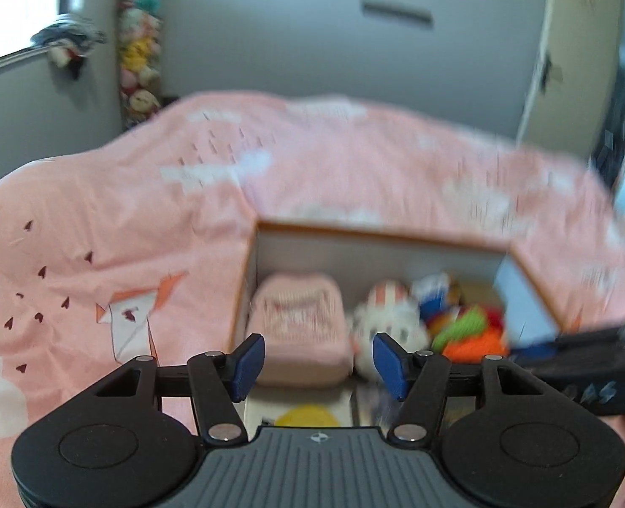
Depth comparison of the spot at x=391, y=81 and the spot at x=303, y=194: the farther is the spot at x=391, y=81.
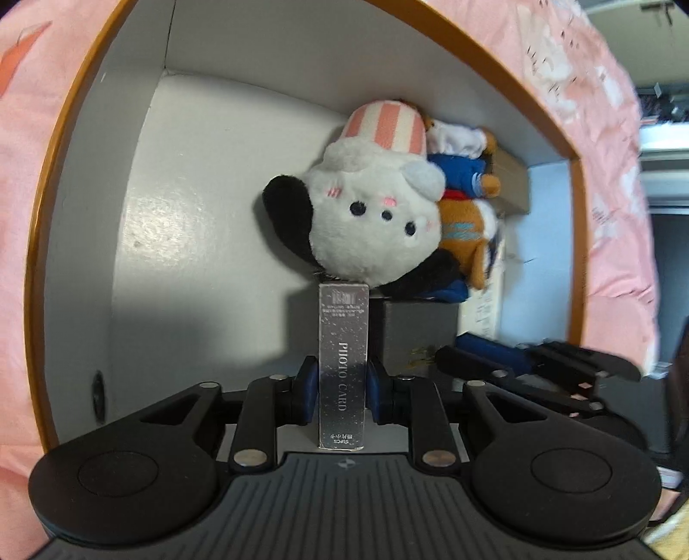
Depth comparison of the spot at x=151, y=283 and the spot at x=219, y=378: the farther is the spot at x=219, y=378.
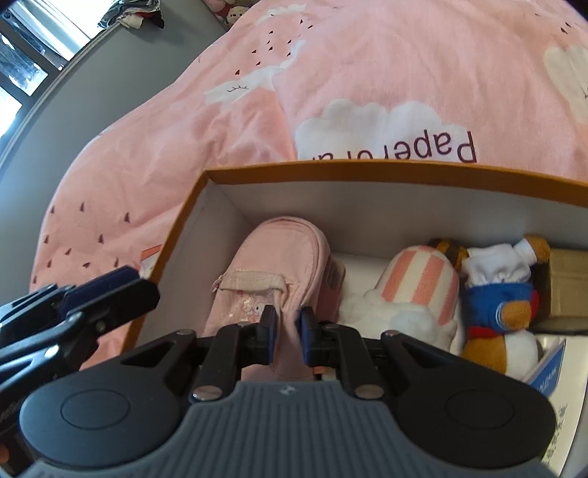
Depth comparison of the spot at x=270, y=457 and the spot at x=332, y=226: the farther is the spot at x=332, y=226.
